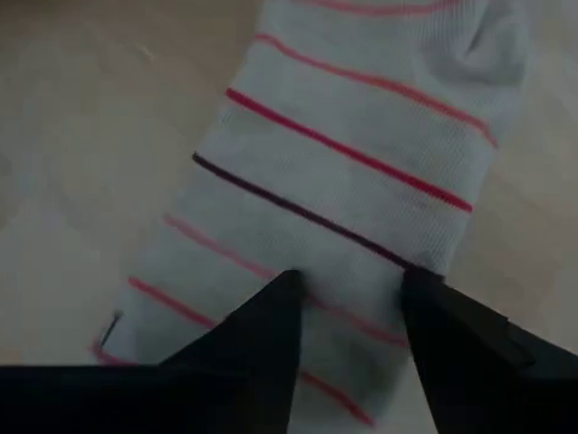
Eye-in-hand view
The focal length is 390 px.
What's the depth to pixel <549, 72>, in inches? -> 4.5 in
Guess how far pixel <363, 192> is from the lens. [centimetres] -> 11.2 cm
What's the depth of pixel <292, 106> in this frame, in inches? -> 4.6 in
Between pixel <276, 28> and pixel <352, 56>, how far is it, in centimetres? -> 2.5 cm
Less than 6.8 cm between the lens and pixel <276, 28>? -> no
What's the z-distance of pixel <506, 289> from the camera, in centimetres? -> 10.9 cm
